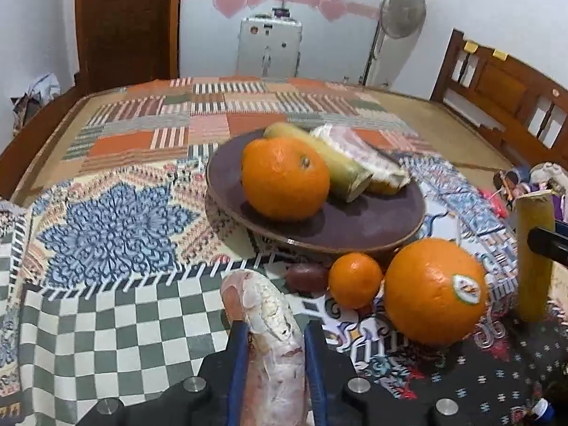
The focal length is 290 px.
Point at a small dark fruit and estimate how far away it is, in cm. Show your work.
Position in the image: (306, 277)
Edge pixels: (305, 294), (307, 263)
Size in pixels = sqrt((307 - 305)**2 + (294 - 263)**2) = 31 px
Actual size ~ 2.0 cm
Distance = focal length * actual size / size in pixels = 290 * 2.0 / 31 = 18.7 cm
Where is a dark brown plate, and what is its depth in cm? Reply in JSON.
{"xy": [354, 230], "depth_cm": 22.0}
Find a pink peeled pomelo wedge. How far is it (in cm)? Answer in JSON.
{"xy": [269, 358], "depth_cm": 11.0}
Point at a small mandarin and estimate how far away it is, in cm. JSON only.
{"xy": [354, 280], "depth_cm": 16.6}
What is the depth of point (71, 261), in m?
0.18
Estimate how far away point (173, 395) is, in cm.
7.2
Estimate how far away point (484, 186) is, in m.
0.76
